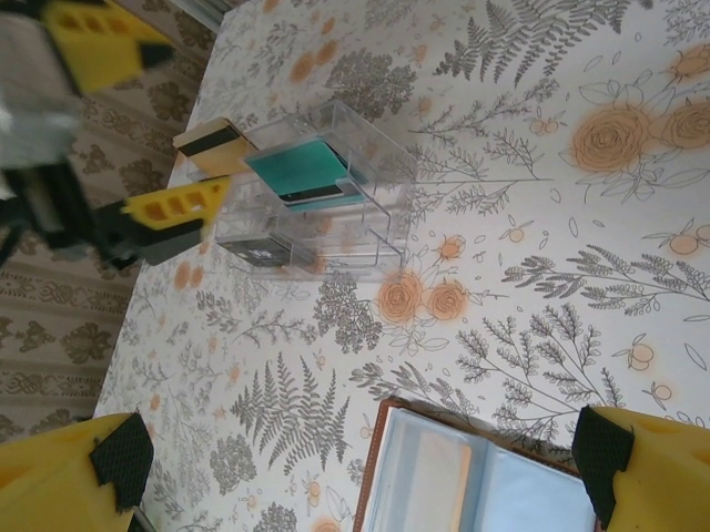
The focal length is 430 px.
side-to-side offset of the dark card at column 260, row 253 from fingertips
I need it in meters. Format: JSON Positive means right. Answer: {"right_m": -0.093}
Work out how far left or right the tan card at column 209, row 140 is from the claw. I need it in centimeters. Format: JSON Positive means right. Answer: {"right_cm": -12.6}
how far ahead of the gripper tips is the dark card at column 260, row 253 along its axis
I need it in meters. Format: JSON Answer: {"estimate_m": 0.313}
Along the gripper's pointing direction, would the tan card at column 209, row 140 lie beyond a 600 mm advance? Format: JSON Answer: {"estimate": false}
